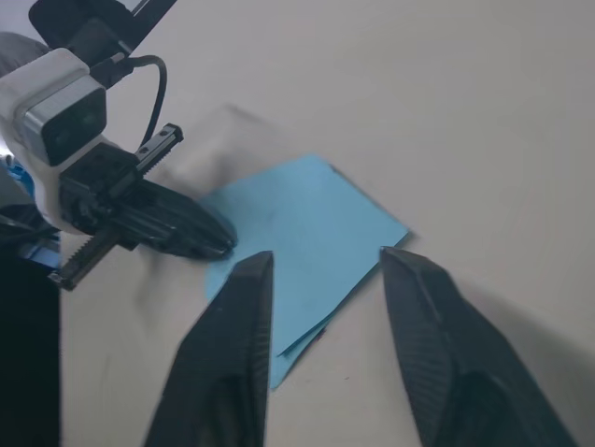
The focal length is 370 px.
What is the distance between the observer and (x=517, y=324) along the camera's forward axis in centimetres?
11.2

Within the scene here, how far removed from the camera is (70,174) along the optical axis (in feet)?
0.677

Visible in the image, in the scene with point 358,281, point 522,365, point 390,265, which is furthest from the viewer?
point 358,281

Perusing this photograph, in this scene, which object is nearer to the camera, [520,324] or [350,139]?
[520,324]

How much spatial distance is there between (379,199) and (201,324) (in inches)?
4.65

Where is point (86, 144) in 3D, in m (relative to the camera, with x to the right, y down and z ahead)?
(-0.120, -0.045, 0.205)

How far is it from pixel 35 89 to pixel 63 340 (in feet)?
0.598

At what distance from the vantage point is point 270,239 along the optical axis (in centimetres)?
19.7

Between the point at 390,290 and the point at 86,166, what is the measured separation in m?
0.195

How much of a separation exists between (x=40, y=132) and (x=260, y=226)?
4.57 inches

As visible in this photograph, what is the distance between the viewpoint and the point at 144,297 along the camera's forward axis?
0.239m

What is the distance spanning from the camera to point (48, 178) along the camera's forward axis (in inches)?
7.94

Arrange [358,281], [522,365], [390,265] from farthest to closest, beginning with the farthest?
1. [358,281]
2. [390,265]
3. [522,365]

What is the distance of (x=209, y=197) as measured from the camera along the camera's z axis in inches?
9.87

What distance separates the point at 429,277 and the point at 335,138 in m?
0.143

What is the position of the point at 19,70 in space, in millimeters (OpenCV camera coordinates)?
(-133, -73, 172)

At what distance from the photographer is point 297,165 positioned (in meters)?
0.212

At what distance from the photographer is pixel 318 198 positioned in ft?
0.622

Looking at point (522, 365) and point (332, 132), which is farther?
point (332, 132)

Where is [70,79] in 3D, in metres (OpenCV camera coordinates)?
(-0.113, -0.072, 0.179)

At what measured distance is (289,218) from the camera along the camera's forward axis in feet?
0.643
